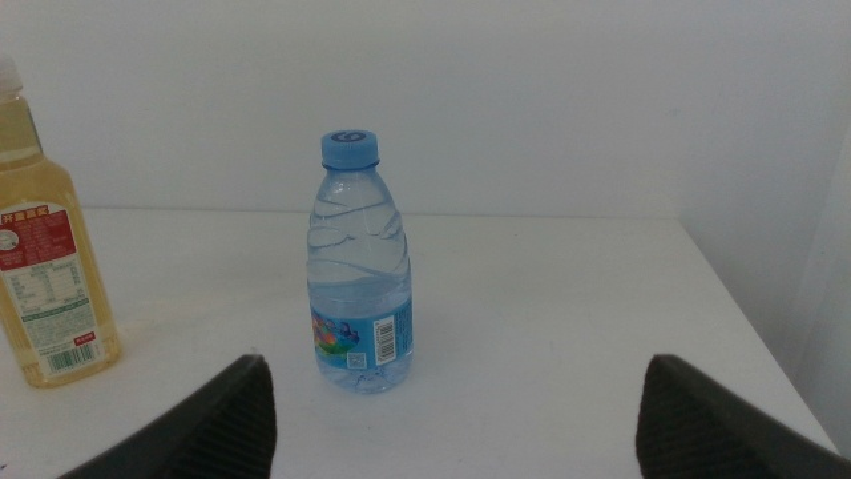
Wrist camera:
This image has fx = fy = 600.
Left/right offset of the yellow juice bottle with respect to the end effector?
=> Left 238 mm.
how much further forward from fingertips to the yellow juice bottle
=> 237 mm.
